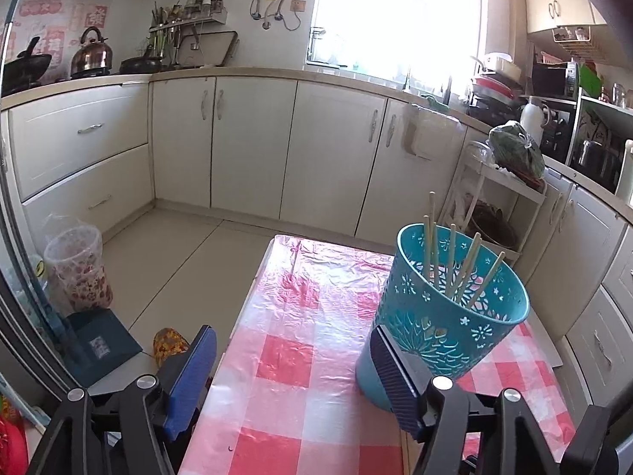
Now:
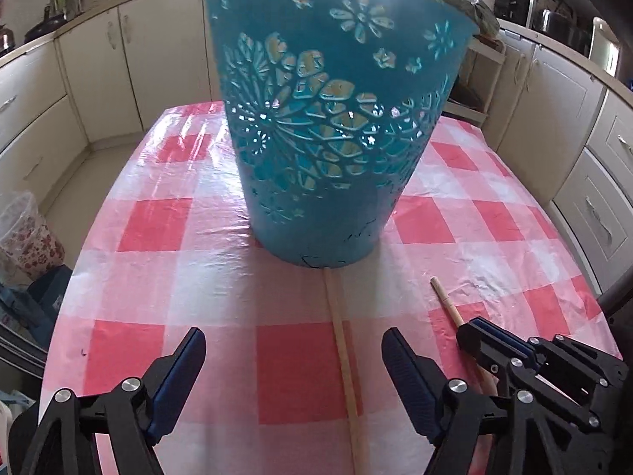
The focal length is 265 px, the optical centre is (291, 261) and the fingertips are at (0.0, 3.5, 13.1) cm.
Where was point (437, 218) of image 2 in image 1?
[469, 380]
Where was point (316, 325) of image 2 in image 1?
[392, 449]
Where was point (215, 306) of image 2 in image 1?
[335, 434]
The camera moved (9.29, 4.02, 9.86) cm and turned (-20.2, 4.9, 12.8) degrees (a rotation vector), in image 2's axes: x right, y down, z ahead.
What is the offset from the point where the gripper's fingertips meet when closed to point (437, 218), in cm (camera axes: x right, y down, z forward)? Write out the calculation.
Match in image 1: (469, 380)
Lens distortion: too large to triangulate
Depth ≈ 21.0 cm
Right of the camera ≈ 13.1 cm
Down from the camera ≈ -3.8 cm
From the fingertips = (right, down, depth) - fingertips = (13.1, -3.8, 21.0) - (0.0, 3.5, 13.1) = (13.1, -7.3, 7.9) cm
Is that point where the fingertips would close? no
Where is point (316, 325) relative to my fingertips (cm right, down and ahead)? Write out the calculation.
Match in image 1: (392, 449)
Lens distortion: too large to triangulate
Depth ≈ 15.1 cm
Right of the camera ≈ 1.4 cm
Down from the camera ≈ 3.8 cm
From the fingertips = (right, down, depth) - fingertips = (1.4, 3.8, 15.1) - (0.0, 3.5, 13.1) = (1.4, 0.3, 2.0) cm
Is that point where the fingertips would close? no
